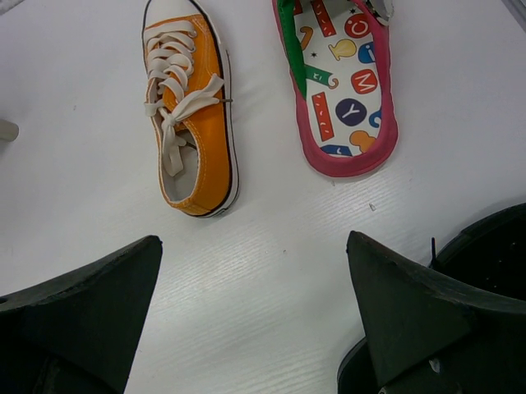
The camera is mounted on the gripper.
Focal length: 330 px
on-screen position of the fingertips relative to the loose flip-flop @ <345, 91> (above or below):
below
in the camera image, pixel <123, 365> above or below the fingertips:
below
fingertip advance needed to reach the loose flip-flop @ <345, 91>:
17 cm
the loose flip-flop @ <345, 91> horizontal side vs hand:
right
